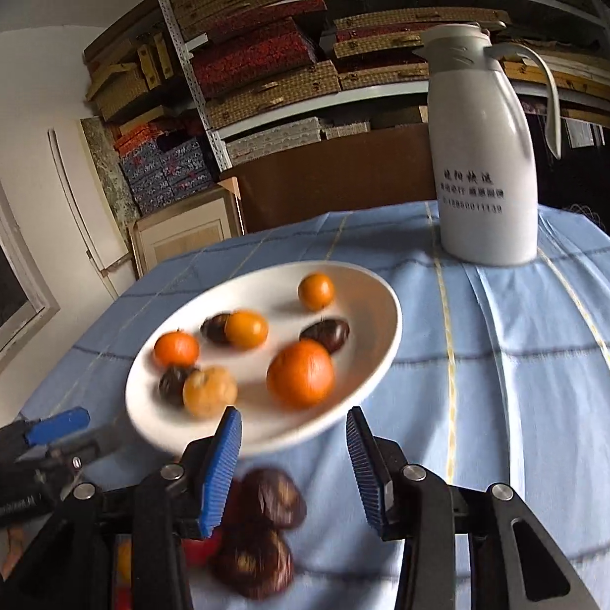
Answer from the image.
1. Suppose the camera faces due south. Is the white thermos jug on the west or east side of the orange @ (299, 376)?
west
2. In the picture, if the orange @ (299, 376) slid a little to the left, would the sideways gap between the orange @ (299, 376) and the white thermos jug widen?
yes
